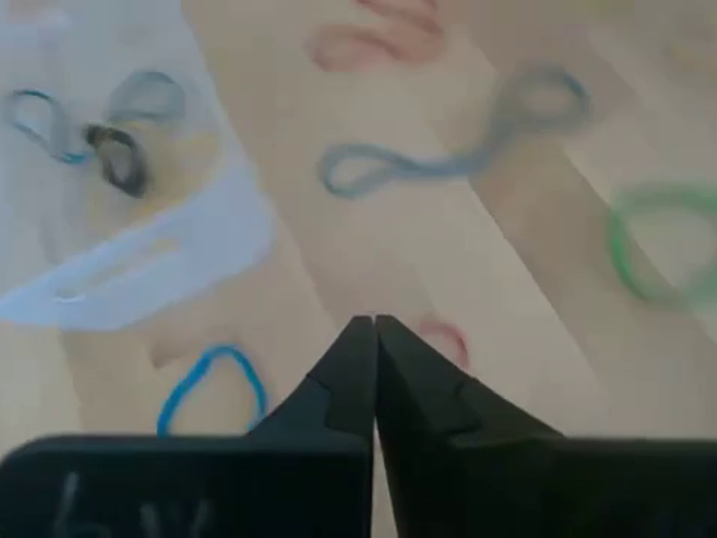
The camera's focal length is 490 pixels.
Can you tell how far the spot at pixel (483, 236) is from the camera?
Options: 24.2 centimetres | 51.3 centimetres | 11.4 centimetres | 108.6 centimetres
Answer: 24.2 centimetres
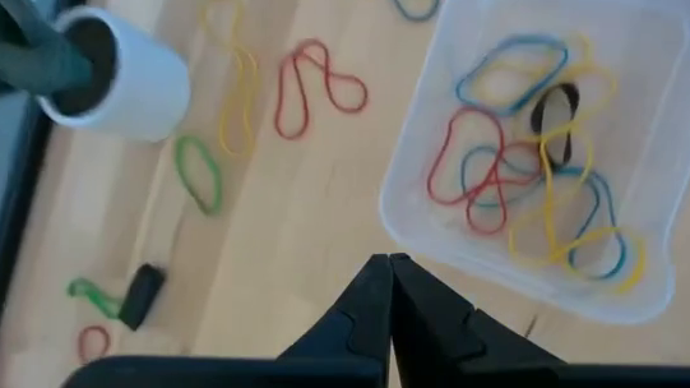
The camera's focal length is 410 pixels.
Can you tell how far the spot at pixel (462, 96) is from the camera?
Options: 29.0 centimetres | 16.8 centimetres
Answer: 29.0 centimetres
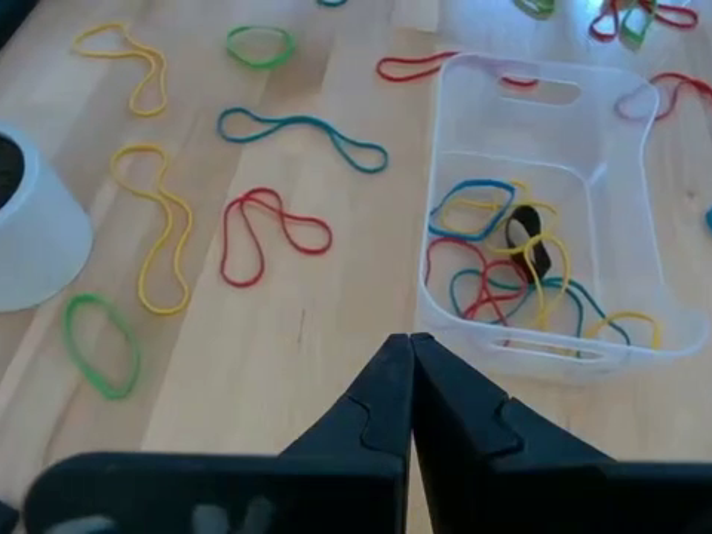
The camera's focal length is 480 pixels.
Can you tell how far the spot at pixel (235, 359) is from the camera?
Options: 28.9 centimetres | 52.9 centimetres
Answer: 28.9 centimetres
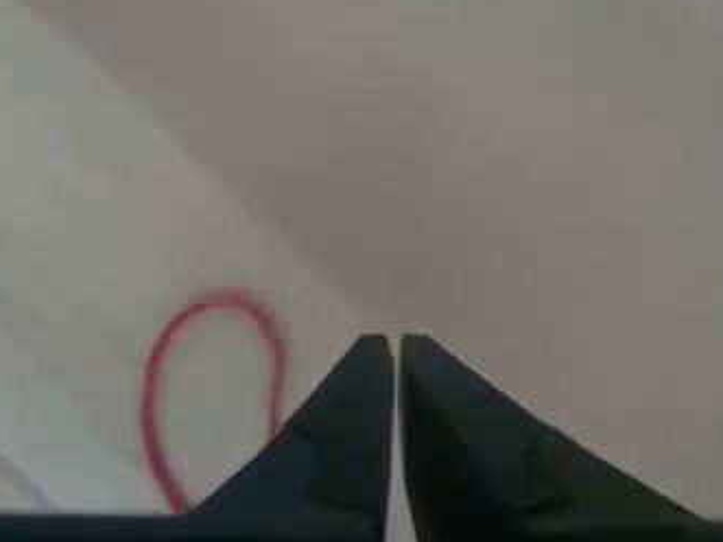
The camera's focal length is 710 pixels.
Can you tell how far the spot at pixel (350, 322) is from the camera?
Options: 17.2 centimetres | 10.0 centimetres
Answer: 17.2 centimetres
